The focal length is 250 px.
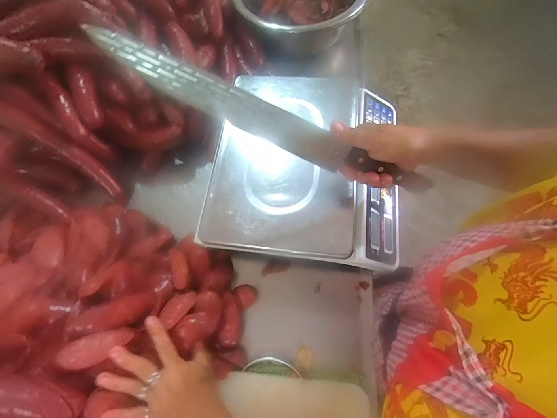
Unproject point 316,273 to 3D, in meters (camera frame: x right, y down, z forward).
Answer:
(0.066, 0.113, 0.434)

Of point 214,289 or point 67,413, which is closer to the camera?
point 67,413

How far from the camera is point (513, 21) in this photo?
34.7cm

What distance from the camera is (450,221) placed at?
4.670 ft

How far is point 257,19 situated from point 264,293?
1.761 feet

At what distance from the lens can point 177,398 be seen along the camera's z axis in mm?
316

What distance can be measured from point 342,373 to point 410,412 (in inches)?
8.38

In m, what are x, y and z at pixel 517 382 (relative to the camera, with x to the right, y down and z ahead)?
(0.146, 0.106, 0.152)

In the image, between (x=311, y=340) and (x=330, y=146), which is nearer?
(x=330, y=146)

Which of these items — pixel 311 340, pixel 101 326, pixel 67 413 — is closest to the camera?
pixel 67 413

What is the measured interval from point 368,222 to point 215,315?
270mm

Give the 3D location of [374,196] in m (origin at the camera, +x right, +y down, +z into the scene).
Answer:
(0.154, -0.021, 0.399)

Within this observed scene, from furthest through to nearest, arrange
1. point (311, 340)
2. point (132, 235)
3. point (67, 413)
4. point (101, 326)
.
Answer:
1. point (132, 235)
2. point (311, 340)
3. point (101, 326)
4. point (67, 413)

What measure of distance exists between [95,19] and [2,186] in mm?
329

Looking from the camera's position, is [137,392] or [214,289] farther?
[214,289]

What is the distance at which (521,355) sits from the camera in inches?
6.30

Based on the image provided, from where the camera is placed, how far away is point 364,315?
0.396 m

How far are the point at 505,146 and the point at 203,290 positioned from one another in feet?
1.444

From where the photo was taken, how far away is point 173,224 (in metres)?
0.488

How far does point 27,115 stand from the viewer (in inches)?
16.48

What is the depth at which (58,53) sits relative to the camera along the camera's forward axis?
393mm

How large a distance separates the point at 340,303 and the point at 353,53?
604mm

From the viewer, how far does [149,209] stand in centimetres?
49.8
